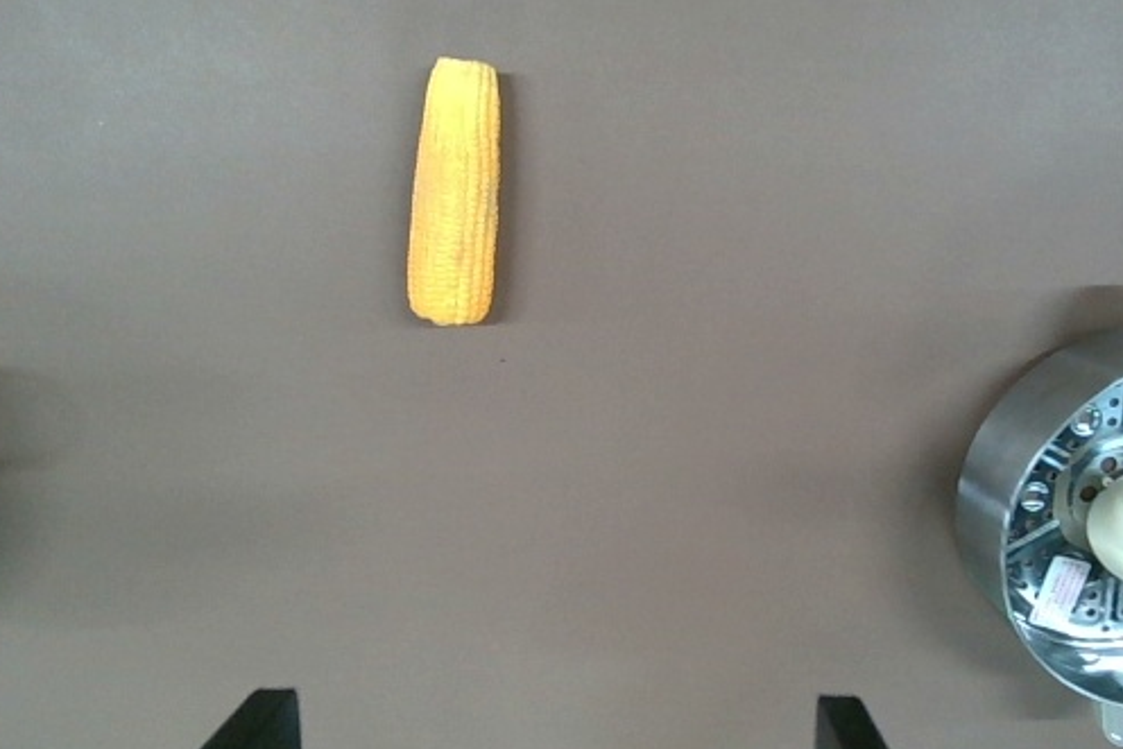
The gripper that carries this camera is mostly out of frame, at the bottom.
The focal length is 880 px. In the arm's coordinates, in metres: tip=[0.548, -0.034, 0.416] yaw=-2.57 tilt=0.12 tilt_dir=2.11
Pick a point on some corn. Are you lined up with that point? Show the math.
Corn: at (453, 188)
Going straight down, the gripper lands at: (602, 338)
Offset right in the picture ≈ -0.083 m
Offset up in the picture ≈ 0.096 m
Picture right, in the arm's axes = (cos(yaw), sin(yaw)) = (cos(-2.57), sin(-2.57)) = (-0.841, -0.541)
Picture up, in the arm's axes = (-sin(yaw), cos(yaw)) = (0.541, -0.841)
Move = offset right × picture right + offset up × picture up = -0.083 × (-0.841, -0.541) + 0.096 × (0.541, -0.841) = (0.122, -0.036) m
Target = tip + move = (0.548, -0.034) + (0.122, -0.036) = (0.670, -0.070) m
Length of the move = √(0.122² + (-0.036)²) = 0.127 m
Lined up (within 0.02 m)? 0.127 ≥ 0.02, so no
